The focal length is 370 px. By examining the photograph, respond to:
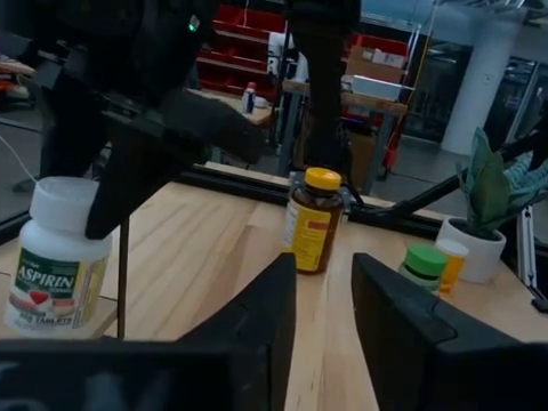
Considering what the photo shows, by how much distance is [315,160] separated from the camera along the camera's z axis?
65.3 centimetres

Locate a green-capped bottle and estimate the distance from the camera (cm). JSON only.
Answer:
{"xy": [424, 271], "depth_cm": 39.1}

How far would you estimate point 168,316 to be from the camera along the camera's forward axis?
380 millimetres

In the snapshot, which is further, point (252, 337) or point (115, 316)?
point (115, 316)

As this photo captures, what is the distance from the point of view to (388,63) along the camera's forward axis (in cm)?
269.7

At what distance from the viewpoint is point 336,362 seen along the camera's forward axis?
1.183 ft

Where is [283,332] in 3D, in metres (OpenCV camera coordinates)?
(0.002, 0.025, 0.073)

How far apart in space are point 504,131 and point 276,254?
16.179 ft

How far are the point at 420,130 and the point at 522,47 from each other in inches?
59.12

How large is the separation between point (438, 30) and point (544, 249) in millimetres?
4547

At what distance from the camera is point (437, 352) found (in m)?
0.057

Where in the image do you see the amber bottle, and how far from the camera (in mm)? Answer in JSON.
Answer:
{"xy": [314, 219], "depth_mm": 472}

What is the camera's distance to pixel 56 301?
230mm

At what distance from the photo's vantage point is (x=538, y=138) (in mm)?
587

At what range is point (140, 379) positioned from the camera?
35mm

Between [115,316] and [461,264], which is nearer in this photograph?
[115,316]

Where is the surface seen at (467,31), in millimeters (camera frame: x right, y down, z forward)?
(2348, -2113, 4332)

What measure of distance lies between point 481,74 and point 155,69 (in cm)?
515.6

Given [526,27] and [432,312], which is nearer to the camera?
[432,312]

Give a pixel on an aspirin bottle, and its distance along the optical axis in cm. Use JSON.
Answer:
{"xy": [58, 257], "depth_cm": 22.1}
